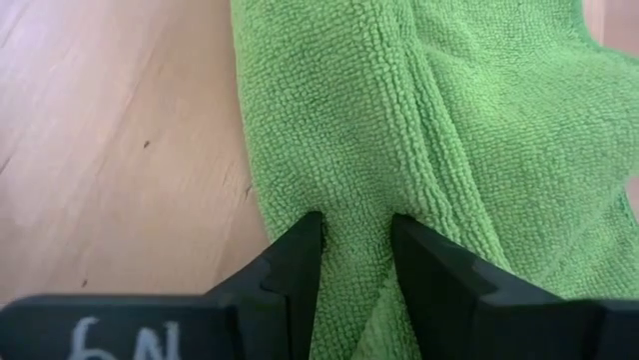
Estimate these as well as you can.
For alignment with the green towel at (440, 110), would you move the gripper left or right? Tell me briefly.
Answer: My answer: right.
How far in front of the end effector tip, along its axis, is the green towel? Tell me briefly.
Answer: Approx. 19 mm.
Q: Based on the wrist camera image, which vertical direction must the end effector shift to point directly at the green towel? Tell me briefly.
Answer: Needs to go up.
